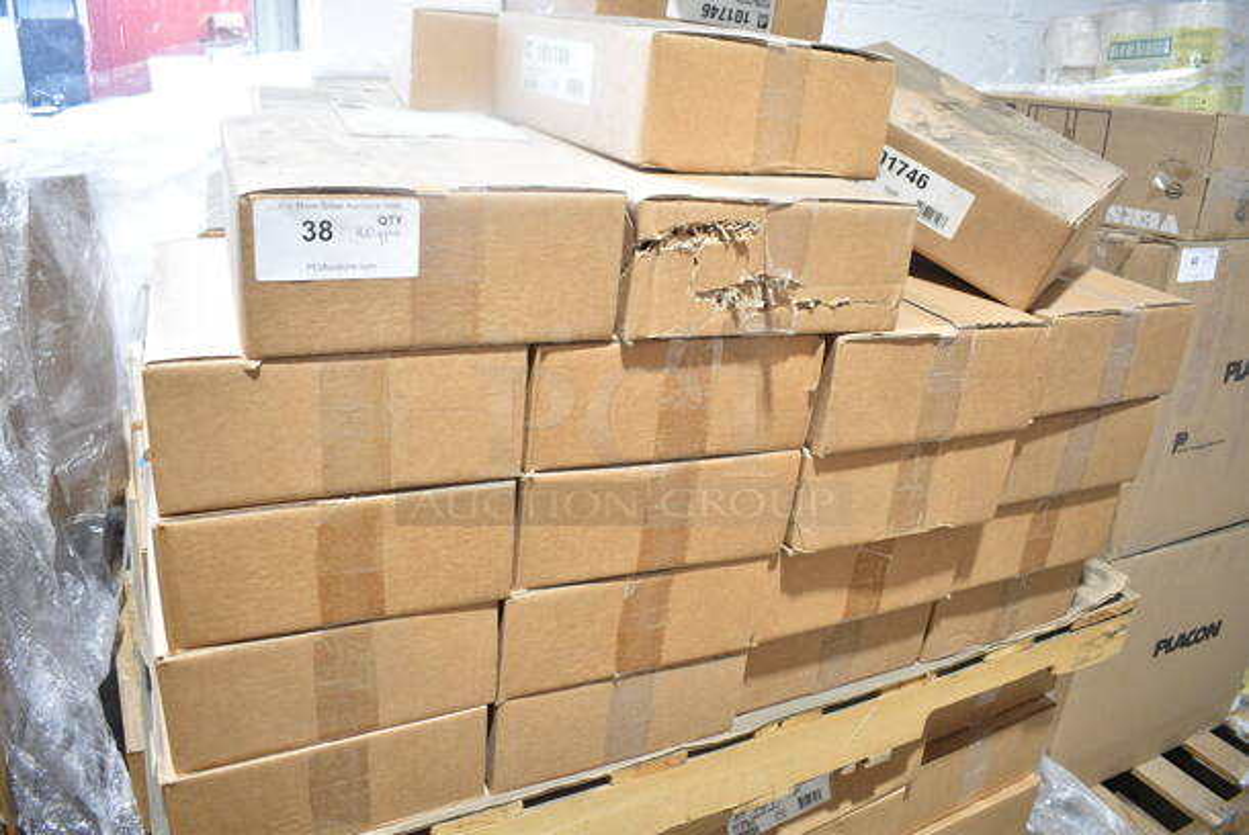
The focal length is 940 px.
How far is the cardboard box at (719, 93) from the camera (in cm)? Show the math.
Endpoints: (494, 78), (890, 111)
Actual size ≈ 42.7 cm
Size in pixels = √((890 − 494)² + (111 − 78)²) = 397 px
Depth = focal length × actual size ÷ size in pixels = 940 × 42.7 ÷ 397 = 101.1 cm
